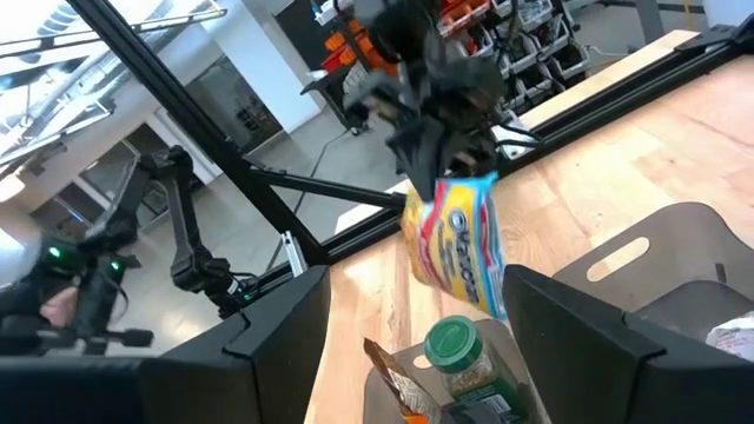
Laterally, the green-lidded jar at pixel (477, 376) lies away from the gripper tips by 6.2 centimetres right.
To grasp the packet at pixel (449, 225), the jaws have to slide right.
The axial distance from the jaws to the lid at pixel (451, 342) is 13.8 centimetres.
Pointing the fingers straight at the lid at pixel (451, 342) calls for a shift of 4.4 centimetres right and 13.5 centimetres down.
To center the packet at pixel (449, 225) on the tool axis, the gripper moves 5.0 centimetres right and 7.0 centimetres down.
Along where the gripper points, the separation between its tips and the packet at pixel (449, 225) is 21.0 centimetres.
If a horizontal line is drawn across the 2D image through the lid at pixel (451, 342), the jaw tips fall above it.
